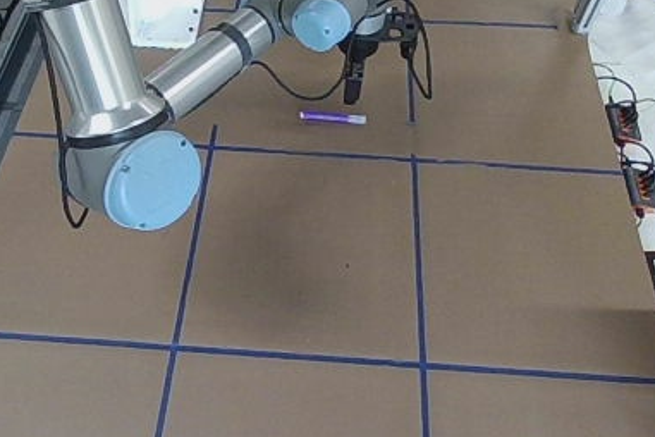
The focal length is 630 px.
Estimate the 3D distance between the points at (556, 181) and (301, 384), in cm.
62.3
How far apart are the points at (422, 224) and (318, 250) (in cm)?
19.6
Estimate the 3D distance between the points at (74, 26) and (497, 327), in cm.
79.5
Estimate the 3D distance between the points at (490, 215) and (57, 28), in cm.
82.5
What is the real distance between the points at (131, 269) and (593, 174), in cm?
88.2
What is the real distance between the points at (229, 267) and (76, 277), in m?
0.263
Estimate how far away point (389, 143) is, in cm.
126.3
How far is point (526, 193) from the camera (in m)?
1.197
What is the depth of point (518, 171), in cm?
122.0
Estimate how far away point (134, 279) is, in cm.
109.2
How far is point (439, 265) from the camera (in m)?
1.108
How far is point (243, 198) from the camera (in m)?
1.187
